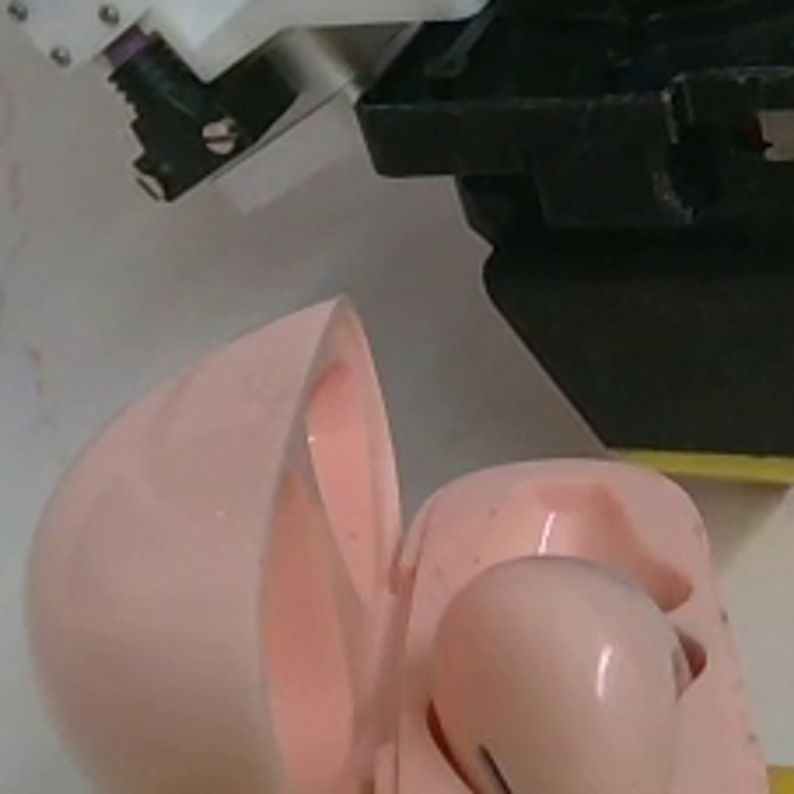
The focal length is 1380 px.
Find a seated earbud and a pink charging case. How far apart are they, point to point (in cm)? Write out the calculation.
Seated earbud: at (561, 673), depth ≈ 6.7 cm
Pink charging case: at (236, 603), depth ≈ 6.1 cm
Difference across the image ≈ 1.5 cm
Depth difference = 6.7 - 6.1 = 0.6 cm
Total distance = sqrt(difference across the image^2 + depth difference^2) = sqrt(1.5^2 + 0.6^2) = 1.6 cm
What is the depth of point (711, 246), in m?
0.191
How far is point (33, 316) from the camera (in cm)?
29.7
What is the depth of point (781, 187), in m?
0.170
